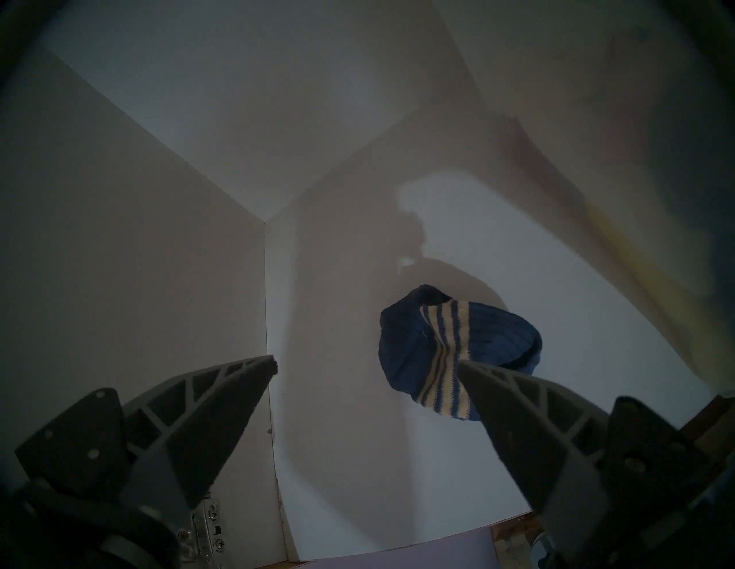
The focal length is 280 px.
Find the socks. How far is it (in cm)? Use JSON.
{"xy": [450, 350], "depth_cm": 19.2}
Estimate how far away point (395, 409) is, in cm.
25.0
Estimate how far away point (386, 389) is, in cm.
26.3
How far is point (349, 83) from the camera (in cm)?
39.2
